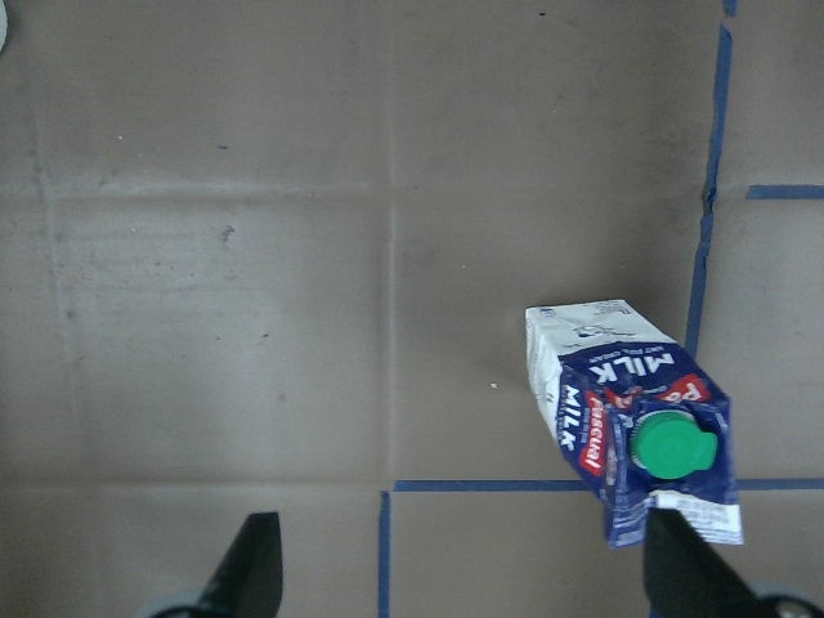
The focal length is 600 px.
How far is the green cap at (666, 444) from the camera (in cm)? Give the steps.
Actual size ~ 3.8 cm
Edges: (632, 444), (716, 444)
Apparent size = 716 - 632 = 84 px
Depth = focal length * actual size / apparent size = 600 * 3.8 / 84 = 27.1 cm
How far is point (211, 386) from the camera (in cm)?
46.7
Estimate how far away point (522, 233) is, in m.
0.437
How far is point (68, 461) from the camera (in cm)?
48.3
